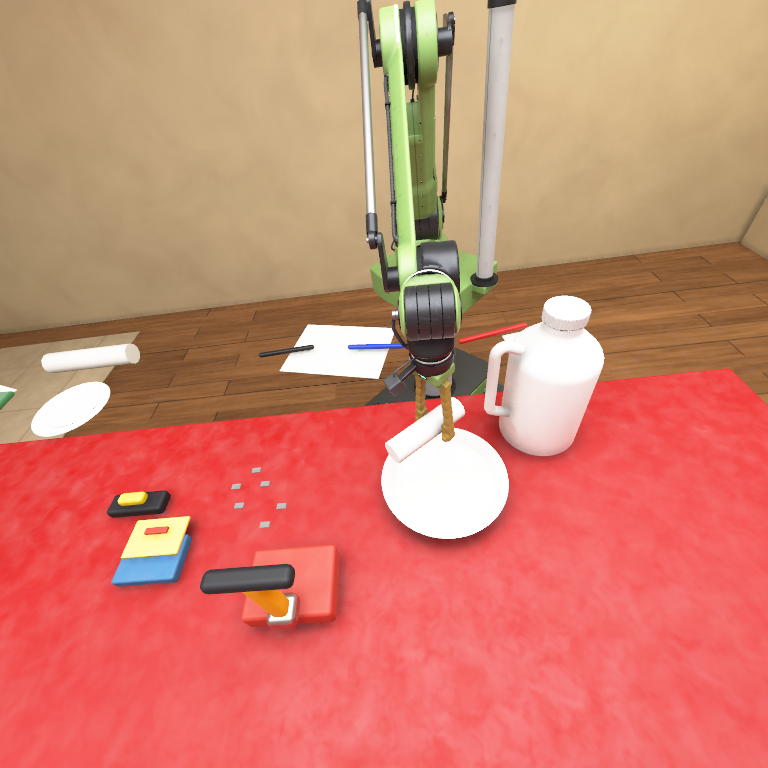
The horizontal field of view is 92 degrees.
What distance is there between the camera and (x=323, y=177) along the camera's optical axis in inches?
92.76

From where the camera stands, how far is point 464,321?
2462mm

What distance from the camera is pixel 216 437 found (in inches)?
39.04

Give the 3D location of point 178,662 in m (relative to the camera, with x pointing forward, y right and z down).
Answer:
(0.638, -0.354, 0.480)

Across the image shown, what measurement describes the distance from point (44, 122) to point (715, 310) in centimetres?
408.2

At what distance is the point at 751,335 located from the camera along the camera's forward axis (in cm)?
205.1

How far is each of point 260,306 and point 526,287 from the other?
201.9 cm

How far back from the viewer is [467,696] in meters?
0.560

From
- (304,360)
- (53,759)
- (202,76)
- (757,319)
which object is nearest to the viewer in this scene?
(53,759)

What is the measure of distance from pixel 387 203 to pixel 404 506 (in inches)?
88.54

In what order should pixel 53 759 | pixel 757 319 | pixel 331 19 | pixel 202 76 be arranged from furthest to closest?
pixel 757 319, pixel 202 76, pixel 331 19, pixel 53 759

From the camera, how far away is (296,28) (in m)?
1.873

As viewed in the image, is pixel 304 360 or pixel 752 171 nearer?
pixel 304 360

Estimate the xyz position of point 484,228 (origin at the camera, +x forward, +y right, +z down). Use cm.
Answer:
(107.0, 29.1, -45.0)

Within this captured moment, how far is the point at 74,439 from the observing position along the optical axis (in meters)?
1.053

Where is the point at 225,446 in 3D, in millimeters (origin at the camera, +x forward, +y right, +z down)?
(966, -414, 163)

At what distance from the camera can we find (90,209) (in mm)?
2452

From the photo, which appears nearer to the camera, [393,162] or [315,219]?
[393,162]

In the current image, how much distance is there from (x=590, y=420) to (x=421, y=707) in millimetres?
675

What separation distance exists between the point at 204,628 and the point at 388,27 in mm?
1105

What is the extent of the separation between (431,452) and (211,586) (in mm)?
510

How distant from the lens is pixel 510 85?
2.057 meters
